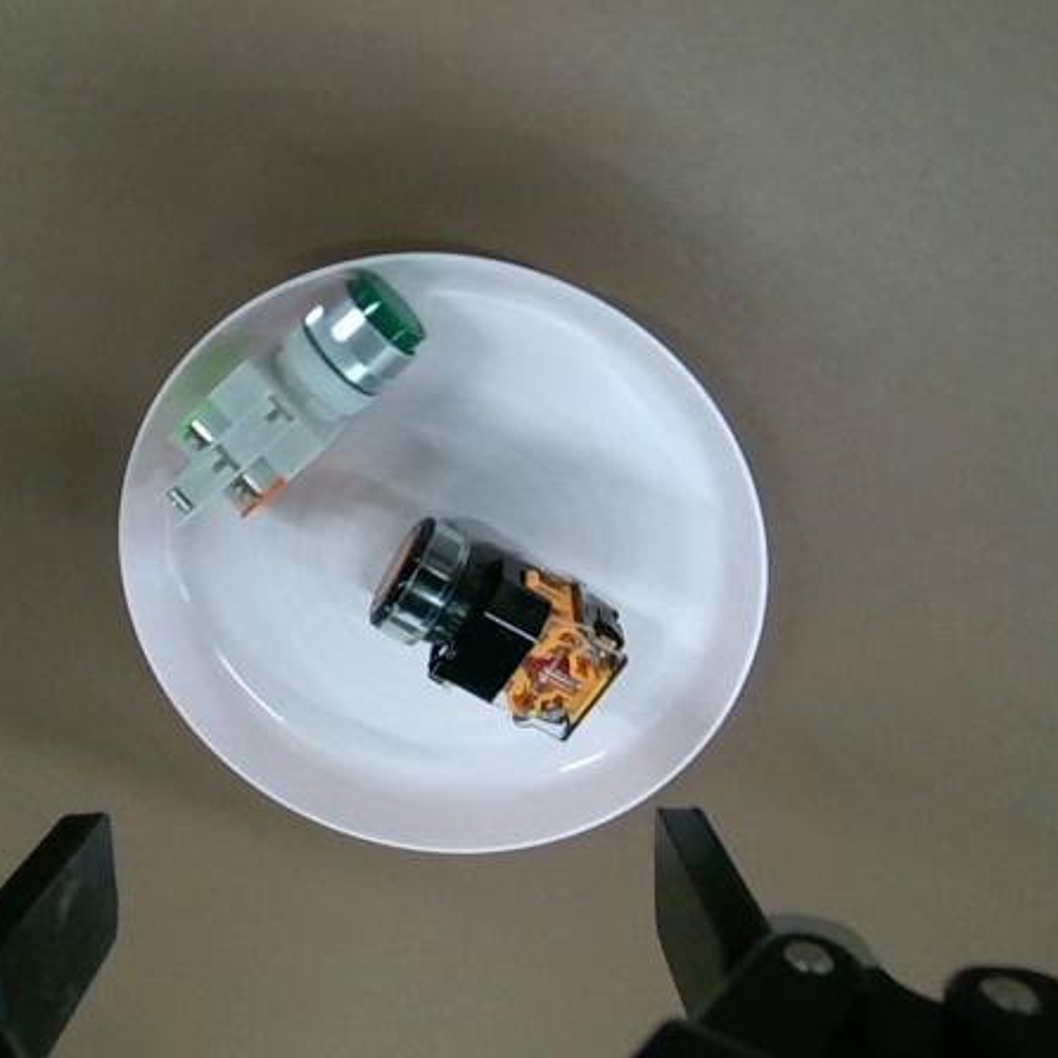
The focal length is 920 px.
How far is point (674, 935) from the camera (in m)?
0.135
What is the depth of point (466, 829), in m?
0.293
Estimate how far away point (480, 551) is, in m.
0.270
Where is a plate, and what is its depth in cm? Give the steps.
Position in the image: (542, 418)
Endpoints: (122, 553), (765, 553)
Span in pixels = 765 − 122 = 643 px
Actual span ≈ 18.3 cm
Depth = focal length × actual span ÷ span in pixels = 920 × 18.3 ÷ 643 = 26.2 cm
